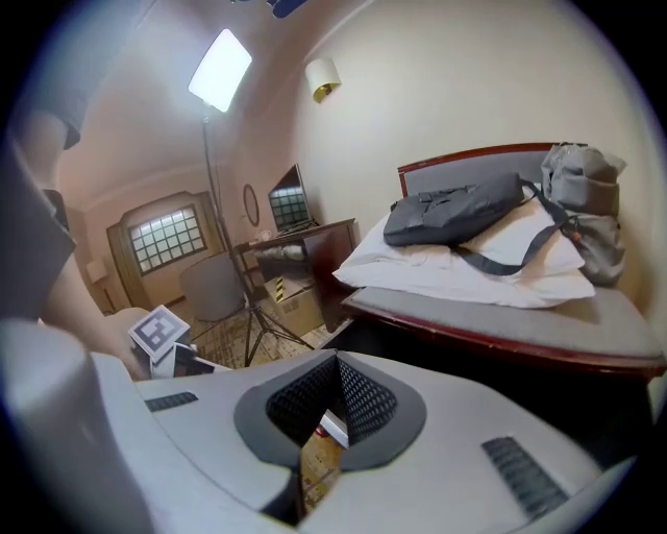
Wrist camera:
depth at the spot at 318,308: 1089 mm
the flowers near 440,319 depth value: Not in the image
